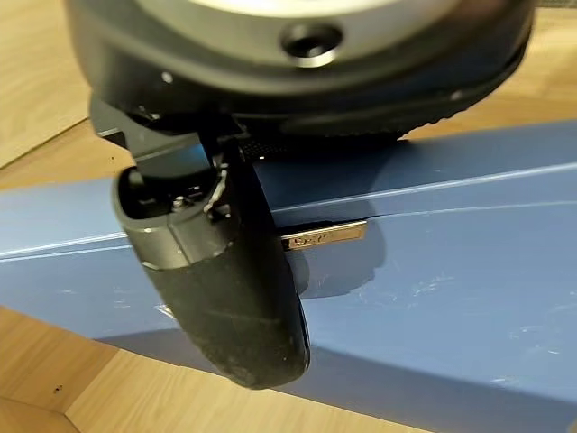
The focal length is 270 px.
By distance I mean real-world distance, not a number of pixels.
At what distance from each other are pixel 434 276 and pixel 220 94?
97mm

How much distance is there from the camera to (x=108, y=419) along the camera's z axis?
443 mm

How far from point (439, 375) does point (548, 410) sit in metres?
0.065

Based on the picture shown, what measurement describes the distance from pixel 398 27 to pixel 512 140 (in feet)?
0.228

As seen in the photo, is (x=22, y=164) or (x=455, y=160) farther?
(x=22, y=164)

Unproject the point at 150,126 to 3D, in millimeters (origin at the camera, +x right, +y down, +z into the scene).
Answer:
(-31, -22, 62)

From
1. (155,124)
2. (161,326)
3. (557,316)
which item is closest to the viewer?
(155,124)

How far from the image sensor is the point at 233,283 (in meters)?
0.067

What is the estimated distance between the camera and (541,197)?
8.1 centimetres

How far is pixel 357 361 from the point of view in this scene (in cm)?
15.2

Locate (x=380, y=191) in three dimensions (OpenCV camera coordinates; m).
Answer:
(0.028, -0.010, 0.082)

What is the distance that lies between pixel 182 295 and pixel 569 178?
112mm

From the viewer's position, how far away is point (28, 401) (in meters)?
0.409

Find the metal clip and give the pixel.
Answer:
[324, 237]

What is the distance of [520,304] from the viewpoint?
4.34 inches

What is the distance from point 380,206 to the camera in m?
0.084

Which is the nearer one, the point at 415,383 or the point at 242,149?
the point at 242,149

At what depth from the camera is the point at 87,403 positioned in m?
0.455
